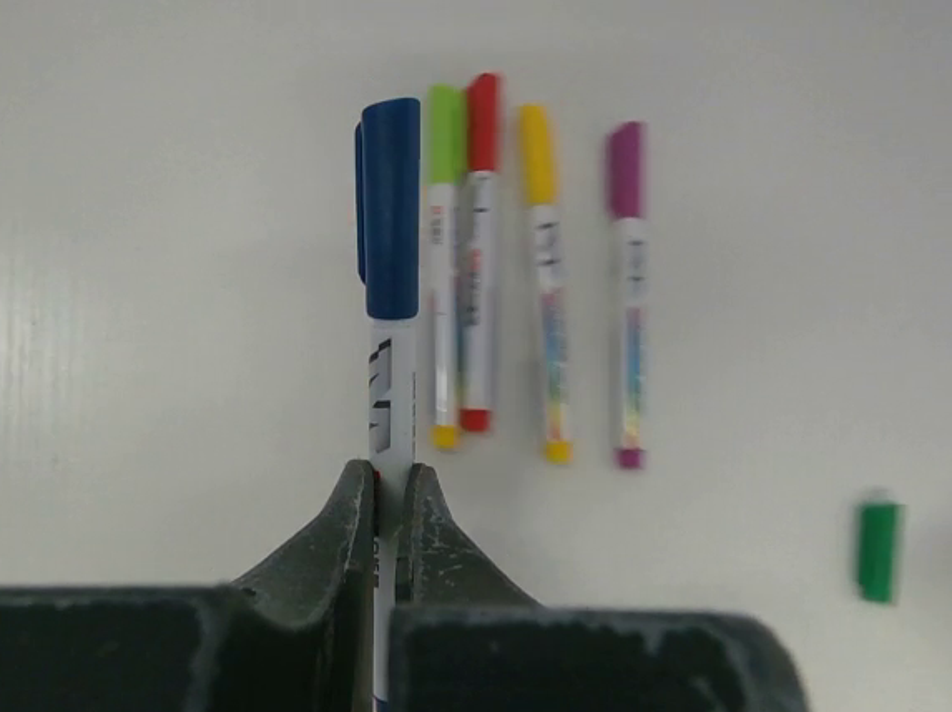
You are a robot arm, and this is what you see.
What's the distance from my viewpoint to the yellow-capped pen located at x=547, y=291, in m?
0.247m
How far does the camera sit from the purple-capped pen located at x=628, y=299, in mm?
252mm
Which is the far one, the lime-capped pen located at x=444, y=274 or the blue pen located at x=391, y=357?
the lime-capped pen
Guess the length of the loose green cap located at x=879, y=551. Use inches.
1.8in
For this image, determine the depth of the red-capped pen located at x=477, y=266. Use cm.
24.1cm
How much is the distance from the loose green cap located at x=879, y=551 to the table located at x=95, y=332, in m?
0.309m
